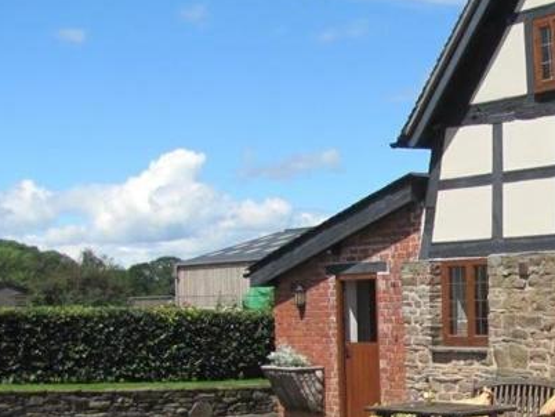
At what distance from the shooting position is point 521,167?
1526 centimetres

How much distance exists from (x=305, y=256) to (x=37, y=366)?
7.03m

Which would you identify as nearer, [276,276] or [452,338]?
[452,338]

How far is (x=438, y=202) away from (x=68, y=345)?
979 centimetres

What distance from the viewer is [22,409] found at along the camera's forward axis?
21.1 m

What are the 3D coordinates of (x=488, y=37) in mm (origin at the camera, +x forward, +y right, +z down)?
(15970, 2821, -2286)

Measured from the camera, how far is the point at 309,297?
1925 centimetres

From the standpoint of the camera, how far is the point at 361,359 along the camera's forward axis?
1836cm

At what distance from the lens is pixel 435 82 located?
16.2 m

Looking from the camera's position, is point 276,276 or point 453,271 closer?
point 453,271

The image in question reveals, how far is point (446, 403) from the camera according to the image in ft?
45.5

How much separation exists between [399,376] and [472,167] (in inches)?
134

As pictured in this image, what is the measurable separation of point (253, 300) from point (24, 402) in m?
12.9

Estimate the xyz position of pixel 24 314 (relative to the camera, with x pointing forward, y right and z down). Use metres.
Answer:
(23.29, -4.79, 2.04)

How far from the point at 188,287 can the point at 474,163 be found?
116 ft

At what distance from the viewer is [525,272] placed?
14830 millimetres

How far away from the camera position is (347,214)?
59.9ft

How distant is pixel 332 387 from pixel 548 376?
5128 millimetres

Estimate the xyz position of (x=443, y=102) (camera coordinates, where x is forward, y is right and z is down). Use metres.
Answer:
(16.42, 2.29, -1.46)

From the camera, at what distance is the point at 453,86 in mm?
16329
